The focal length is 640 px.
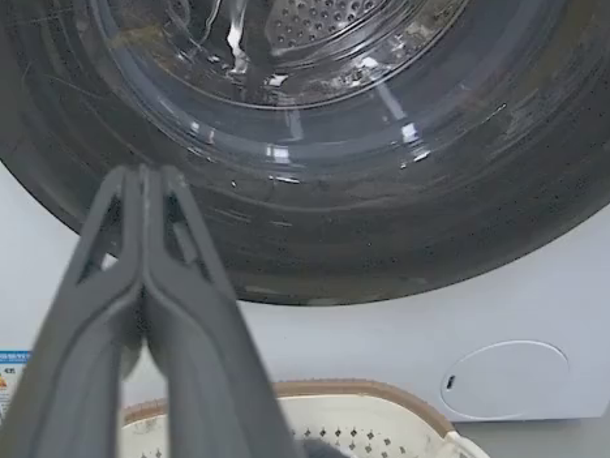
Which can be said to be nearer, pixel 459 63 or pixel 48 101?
pixel 48 101

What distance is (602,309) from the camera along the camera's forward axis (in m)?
0.622

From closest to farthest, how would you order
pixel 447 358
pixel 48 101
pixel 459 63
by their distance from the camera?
pixel 48 101 < pixel 459 63 < pixel 447 358

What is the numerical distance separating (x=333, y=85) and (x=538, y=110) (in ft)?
0.454

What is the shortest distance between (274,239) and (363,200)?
70mm

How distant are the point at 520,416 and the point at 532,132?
1.158 feet

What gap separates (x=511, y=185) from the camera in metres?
0.480

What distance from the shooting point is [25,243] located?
19.41 inches

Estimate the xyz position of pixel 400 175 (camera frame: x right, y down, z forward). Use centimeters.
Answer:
(6.6, -3.9, 48.3)

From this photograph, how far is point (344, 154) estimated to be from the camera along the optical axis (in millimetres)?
503

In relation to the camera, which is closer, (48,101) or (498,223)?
(48,101)

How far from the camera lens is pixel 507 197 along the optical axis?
48.4cm

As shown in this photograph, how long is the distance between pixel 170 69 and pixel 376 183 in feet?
0.563

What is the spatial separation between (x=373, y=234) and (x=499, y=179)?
0.093 m

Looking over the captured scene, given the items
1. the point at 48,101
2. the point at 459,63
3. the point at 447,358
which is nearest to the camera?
the point at 48,101

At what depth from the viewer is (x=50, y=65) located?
391mm

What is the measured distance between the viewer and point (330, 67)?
19.10 inches

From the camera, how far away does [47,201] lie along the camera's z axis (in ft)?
1.439

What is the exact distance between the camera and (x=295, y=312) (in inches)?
22.73

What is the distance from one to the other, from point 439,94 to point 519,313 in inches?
8.82

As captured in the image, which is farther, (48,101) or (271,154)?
(271,154)

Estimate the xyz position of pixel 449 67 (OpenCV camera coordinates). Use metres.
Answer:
(0.102, -0.117, 0.484)

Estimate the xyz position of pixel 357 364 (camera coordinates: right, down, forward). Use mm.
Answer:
(44, 123, 629)
